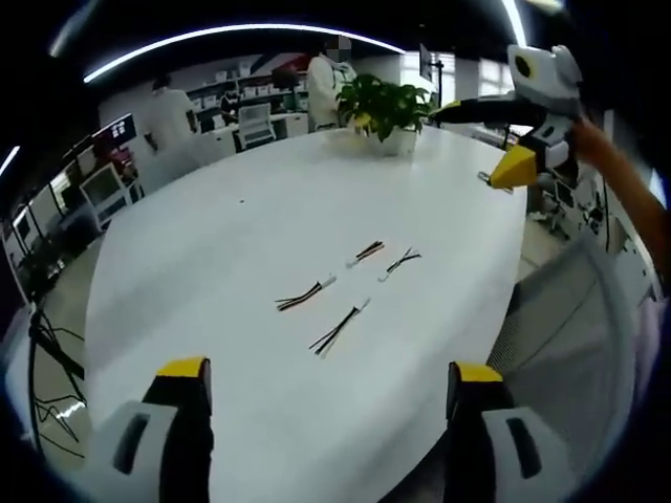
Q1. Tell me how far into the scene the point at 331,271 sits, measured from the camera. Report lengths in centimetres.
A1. About 33.4 centimetres

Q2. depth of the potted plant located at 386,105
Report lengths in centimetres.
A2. About 60.7 centimetres

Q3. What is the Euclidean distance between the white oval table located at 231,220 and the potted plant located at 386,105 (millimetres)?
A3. About 621 millimetres

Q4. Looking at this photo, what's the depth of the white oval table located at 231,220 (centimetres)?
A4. About 46.5 centimetres

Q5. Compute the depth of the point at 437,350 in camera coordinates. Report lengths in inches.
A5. About 9.0 inches

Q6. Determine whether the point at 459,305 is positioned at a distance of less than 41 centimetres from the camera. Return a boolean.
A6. True

